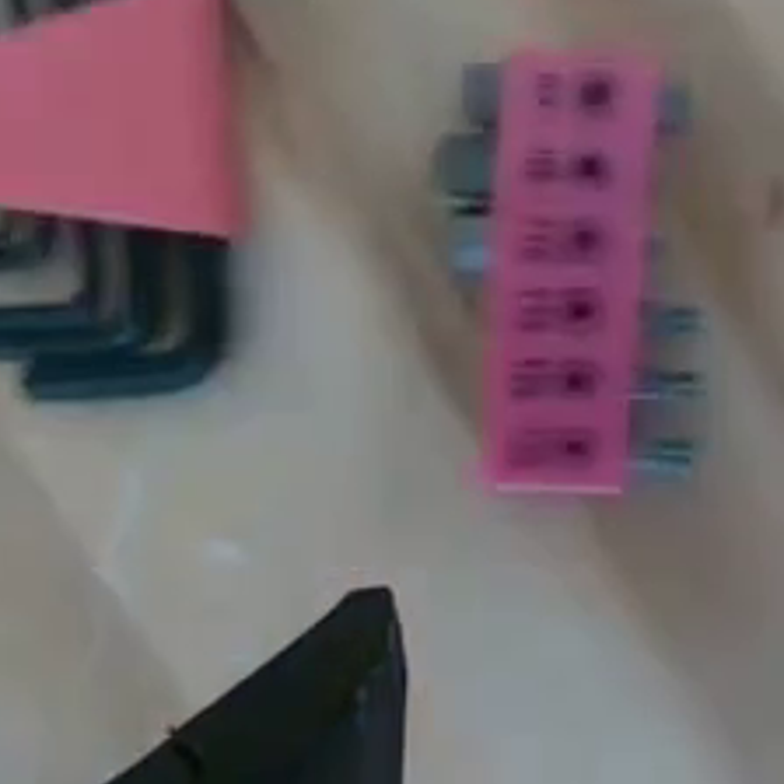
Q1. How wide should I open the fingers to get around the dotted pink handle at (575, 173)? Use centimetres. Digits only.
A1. 1.8

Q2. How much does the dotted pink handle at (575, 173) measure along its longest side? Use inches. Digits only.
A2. 1.9

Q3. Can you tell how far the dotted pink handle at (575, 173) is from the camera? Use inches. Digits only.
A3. 4.9

